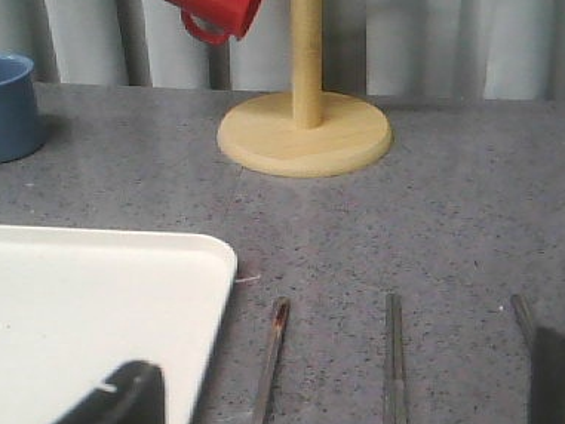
1. The point at x=160, y=60 is how far from the camera? Use millimeters.
about 738 millimetres
2. For this image, determine the depth of the point at x=189, y=191. Use millimeters.
about 555 millimetres
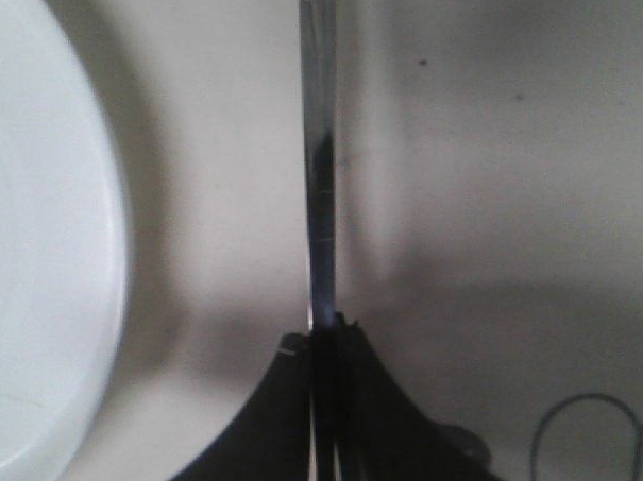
3. The point at x=273, y=477 is how far from the camera? Use millimeters.
about 65 millimetres
4. For this image, determine the depth of the point at x=478, y=116. Use millimeters.
about 127 millimetres
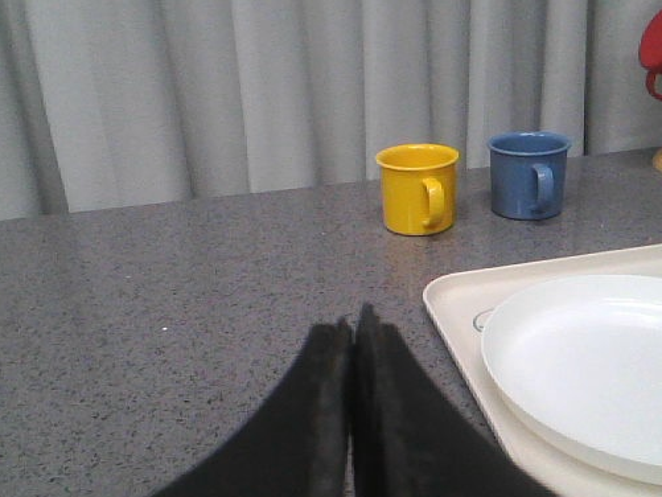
5. The point at x=494, y=344 is how far from the camera? Use millimeters.
about 406 millimetres
6. For this image, determine the depth of the point at x=316, y=229. Use millimeters.
about 641 millimetres
